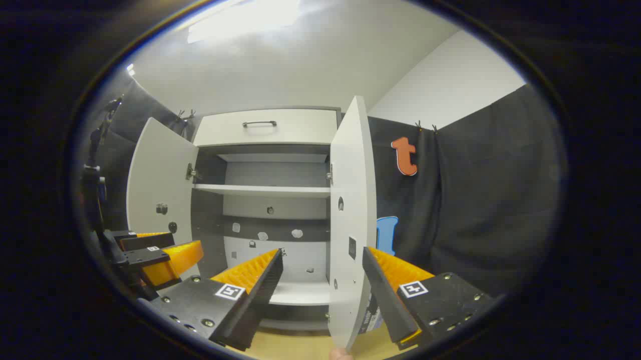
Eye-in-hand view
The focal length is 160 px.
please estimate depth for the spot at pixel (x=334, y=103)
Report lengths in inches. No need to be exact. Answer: 83 inches
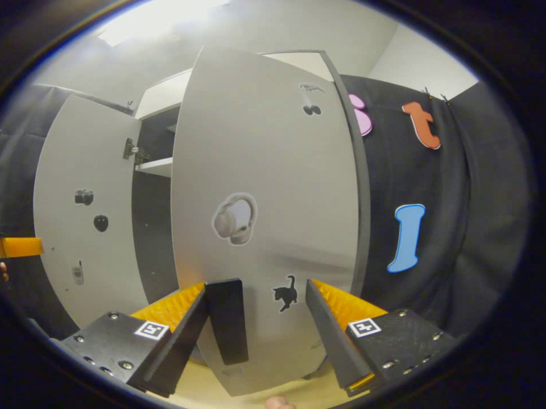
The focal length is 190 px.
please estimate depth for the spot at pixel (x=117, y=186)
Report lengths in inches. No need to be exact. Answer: 11 inches
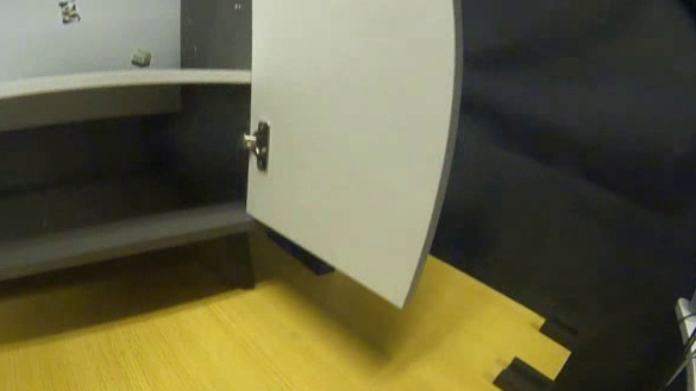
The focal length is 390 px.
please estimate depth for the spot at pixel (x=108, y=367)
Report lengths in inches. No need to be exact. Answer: 11 inches
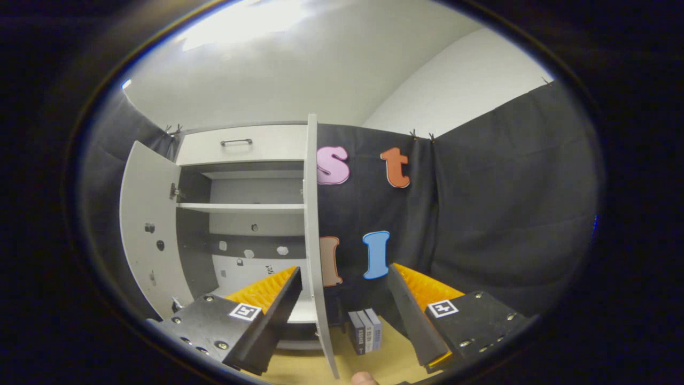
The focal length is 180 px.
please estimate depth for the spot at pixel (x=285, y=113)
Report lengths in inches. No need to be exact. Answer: 79 inches
